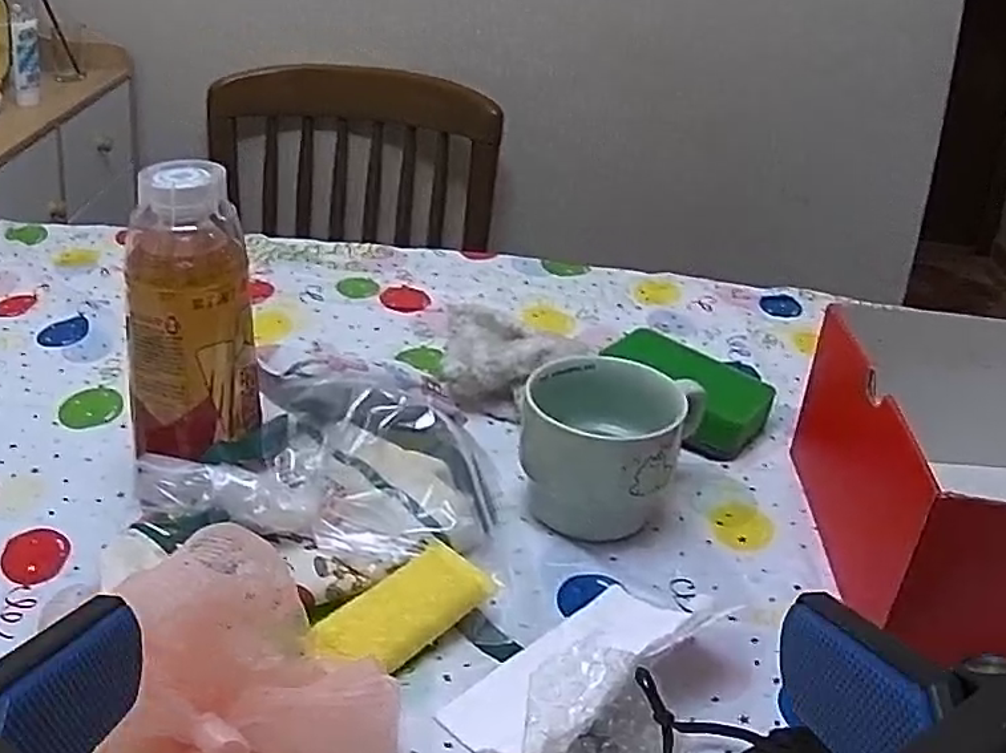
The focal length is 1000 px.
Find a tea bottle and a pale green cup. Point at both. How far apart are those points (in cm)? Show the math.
Tea bottle: at (190, 314), depth ≈ 45.6 cm
Pale green cup: at (600, 446), depth ≈ 47.5 cm
Gap in the image plane ≈ 20.4 cm
Depth gap = 47.5 − 45.6 = 1.9 cm
Straight-line distance = √(gap in the image plane² + depth gap²) = √(20.4² + 1.9²) = 20.5 cm
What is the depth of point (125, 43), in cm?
137.7
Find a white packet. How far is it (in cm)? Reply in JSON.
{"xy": [580, 672], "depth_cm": 38.8}
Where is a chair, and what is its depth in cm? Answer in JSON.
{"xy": [356, 154], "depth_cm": 144.1}
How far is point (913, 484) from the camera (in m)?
0.41
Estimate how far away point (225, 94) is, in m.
1.37
